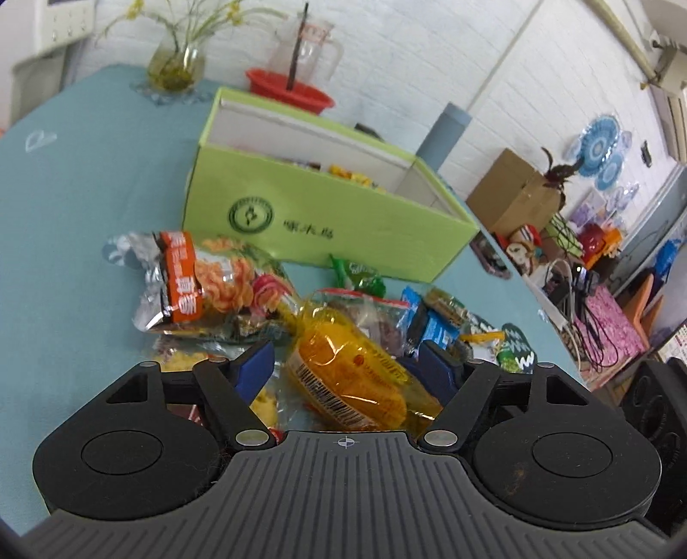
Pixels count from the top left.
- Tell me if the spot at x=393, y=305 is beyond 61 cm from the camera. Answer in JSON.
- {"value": false}
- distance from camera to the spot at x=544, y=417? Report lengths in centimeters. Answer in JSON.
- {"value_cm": 6.0}
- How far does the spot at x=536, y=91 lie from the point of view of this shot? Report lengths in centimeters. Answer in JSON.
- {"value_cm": 74.6}
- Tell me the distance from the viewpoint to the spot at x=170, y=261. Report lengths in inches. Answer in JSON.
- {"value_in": 6.2}
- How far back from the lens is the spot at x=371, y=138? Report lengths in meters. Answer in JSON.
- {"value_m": 0.384}
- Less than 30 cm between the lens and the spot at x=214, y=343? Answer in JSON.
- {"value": true}
